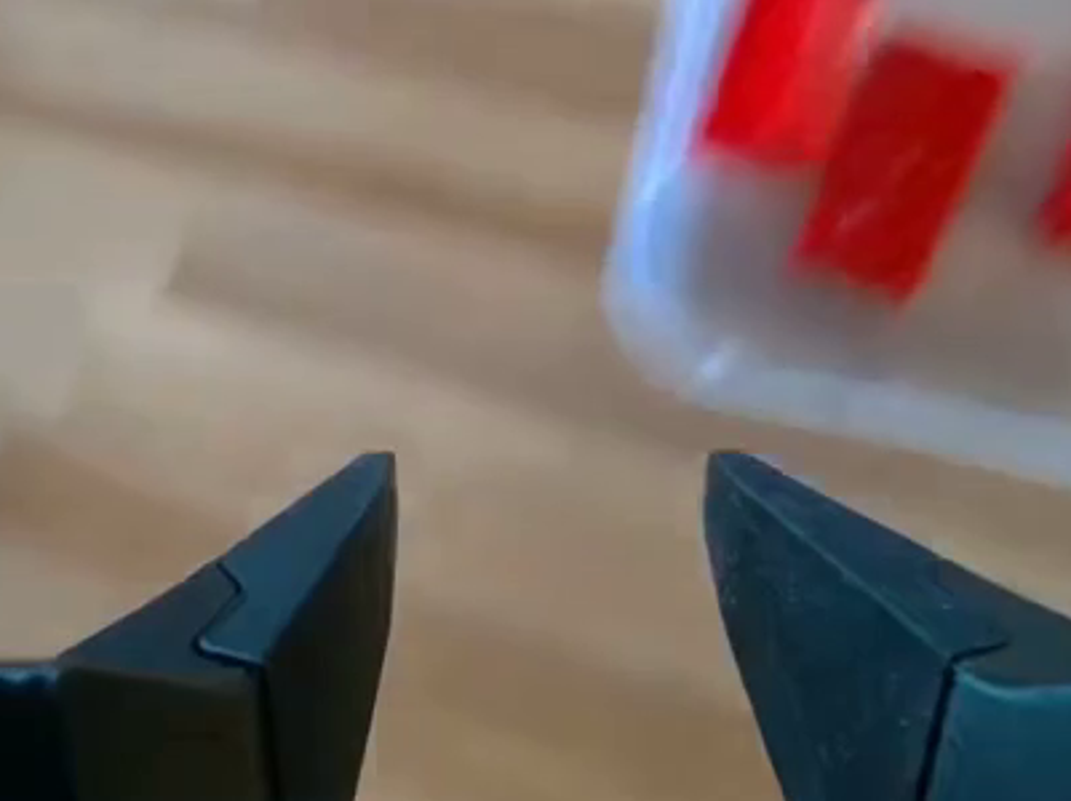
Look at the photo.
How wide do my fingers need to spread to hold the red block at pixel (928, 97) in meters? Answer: ~0.033 m.
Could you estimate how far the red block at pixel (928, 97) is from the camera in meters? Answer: ~0.212 m.
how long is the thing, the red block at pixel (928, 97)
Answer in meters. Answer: ~0.062 m.
